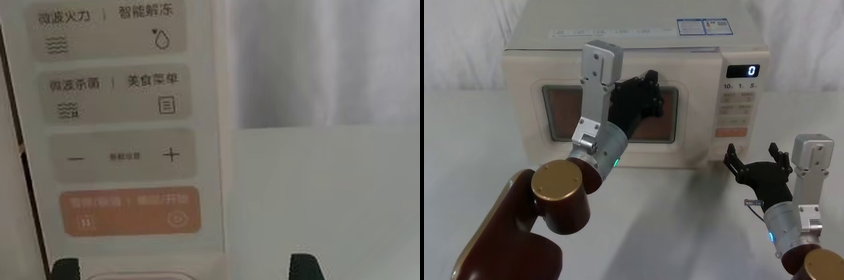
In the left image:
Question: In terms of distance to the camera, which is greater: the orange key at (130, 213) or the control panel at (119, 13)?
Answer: the orange key

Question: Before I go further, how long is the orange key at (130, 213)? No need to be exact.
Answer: 6 cm

